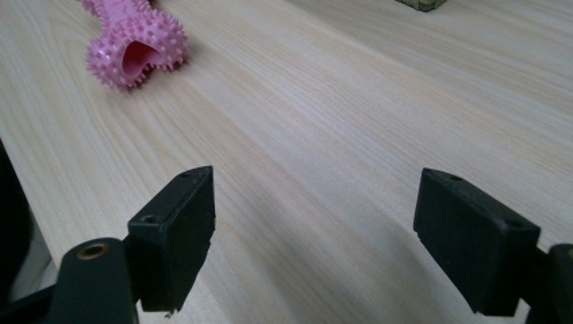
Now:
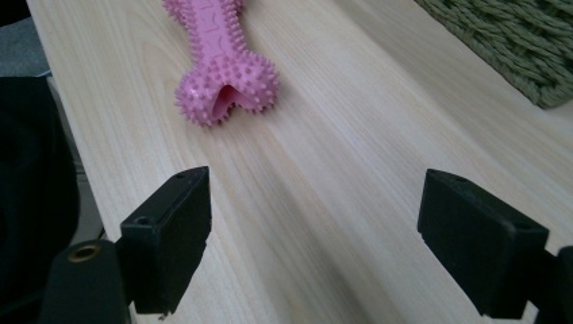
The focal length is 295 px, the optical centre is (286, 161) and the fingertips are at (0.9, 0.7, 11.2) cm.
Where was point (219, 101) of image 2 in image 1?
[130, 60]
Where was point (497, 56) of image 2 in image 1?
out of view
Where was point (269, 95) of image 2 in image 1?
[175, 44]
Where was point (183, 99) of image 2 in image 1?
[91, 59]
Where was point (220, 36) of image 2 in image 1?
[125, 5]
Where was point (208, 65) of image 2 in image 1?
[114, 27]
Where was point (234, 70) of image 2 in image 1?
[137, 26]
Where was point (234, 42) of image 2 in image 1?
[137, 6]
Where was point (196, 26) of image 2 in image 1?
[104, 4]
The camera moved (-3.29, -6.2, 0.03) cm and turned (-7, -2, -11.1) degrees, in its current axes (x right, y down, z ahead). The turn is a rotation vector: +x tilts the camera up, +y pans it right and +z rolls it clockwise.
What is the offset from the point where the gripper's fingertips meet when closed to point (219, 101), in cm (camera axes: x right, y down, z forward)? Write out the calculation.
Same point in image 1: (130, 60)
Lens distortion: small
Corrected for the turn = (130, 60) rotated by (7, 2, 11.1) degrees = (161, -9)
Shift in y = -9 − 101 = -110 px
Pixels from centre = -9 − 161 = -170 px
Depth = (focal length × move down − pixels from centre × move ahead) ÷ shift = (295 × (-6.2) − (-170) × 0.03) ÷ (-110) = (-1829 − (-5.1)) ÷ (-110) = -1823.9 ÷ (-110) = 16.6 cm
Right of the camera = (x − centre x) × depth ÷ focal length = (219 − 286) × 16.6 ÷ 295 = -3.8 cm
Down from the camera = (y − centre y) × depth ÷ focal length = (101 − 161) × 16.6 ÷ 295 = -3.4 cm
From the fingertips = (right, down, depth) − fingertips = (-3.8, -3.4, 16.6) − (0.9, 0.7, 11.2) = (-4.7, -4.1, 5.4) cm
Between the fingers? no
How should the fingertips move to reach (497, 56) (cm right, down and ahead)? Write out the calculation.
Same point in image 1: out of view, so can't triangulate
Estimated depth ≈ 16.7 cm
Right of the camera ≈ 12.1 cm
Down from the camera ≈ -6.1 cm
From the fingertips = (right, down, depth) − fingertips = (12.1, -6.1, 16.7) − (0.9, 0.7, 11.2) = (11.2, -6.8, 5.5) cm
Between the fingers? no
